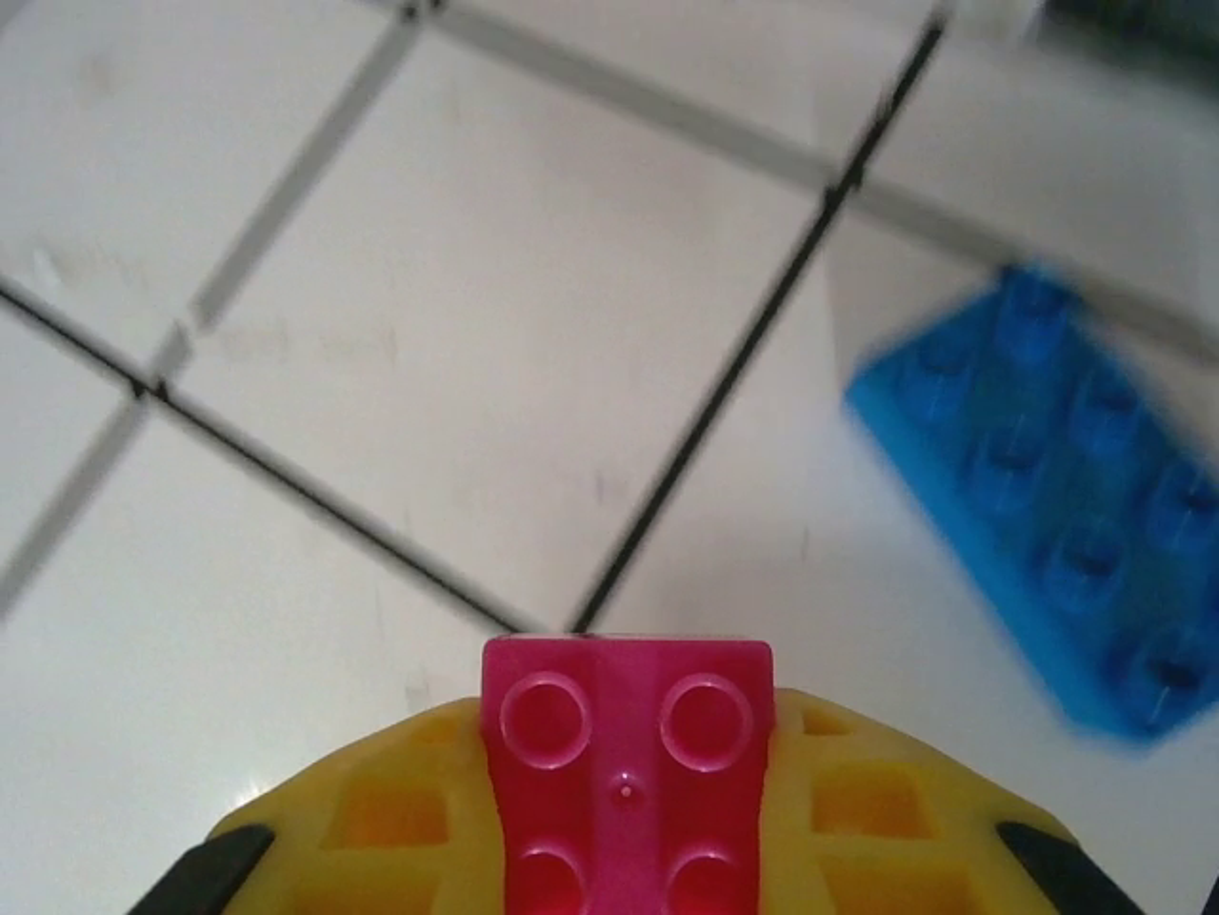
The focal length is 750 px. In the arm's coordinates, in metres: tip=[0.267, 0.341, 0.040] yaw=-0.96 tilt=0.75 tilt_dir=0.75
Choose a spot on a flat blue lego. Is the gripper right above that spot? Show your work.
Flat blue lego: at (1067, 591)
Going straight down, the gripper lands at: (649, 728)
Offset right in the image ≈ 0.059 m
Offset up in the image ≈ 0.018 m
Image right, in the arm's axes = (cos(yaw), sin(yaw)) = (cos(-0.96), sin(-0.96)) = (0.574, -0.819)
Image up, in the arm's axes = (-sin(yaw), cos(yaw)) = (0.819, 0.574)
Move = offset right · image right + offset up · image up = 0.059 · (0.574, -0.819) + 0.018 · (0.819, 0.574) = (0.049, -0.038) m
Goal = tip + move = (0.267, 0.341) + (0.049, -0.038) = (0.316, 0.303) m
Distance to move = √(0.049² + (-0.038)²) = 0.062 m
Lined up (within 0.02 m)? 0.062 ≥ 0.02, so no
